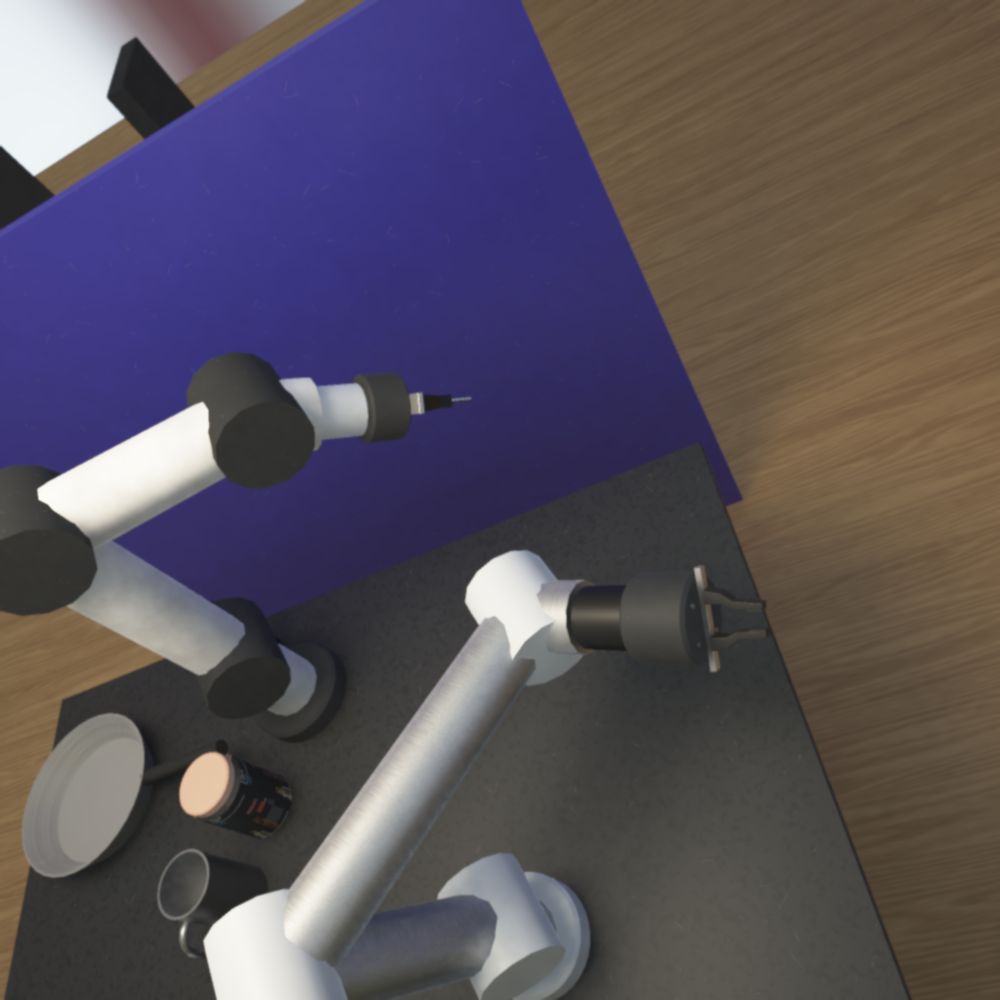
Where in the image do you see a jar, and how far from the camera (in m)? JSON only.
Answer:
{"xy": [235, 795], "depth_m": 1.056}

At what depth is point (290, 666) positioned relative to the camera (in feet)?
3.771

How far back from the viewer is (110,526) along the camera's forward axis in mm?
871

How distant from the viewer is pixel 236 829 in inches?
42.99

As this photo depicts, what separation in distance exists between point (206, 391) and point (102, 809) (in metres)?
0.765

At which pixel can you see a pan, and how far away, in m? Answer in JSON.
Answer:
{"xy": [93, 794], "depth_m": 1.318}

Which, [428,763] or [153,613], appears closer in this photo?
[428,763]

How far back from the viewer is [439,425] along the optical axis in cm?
149.8

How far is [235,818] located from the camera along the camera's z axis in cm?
106.9

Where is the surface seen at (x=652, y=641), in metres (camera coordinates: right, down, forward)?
(0.132, 0.123, 0.731)

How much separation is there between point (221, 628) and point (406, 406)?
0.363m

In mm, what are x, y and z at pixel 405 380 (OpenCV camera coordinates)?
(-157, -199, 1401)

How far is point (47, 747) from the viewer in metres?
2.404

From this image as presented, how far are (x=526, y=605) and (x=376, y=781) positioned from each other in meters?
0.211

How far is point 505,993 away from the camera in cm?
81.5

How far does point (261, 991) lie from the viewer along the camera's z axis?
0.640 metres

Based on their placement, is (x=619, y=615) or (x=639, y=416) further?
(x=639, y=416)

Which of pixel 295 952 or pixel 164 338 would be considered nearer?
pixel 295 952

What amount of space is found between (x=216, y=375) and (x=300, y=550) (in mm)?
861
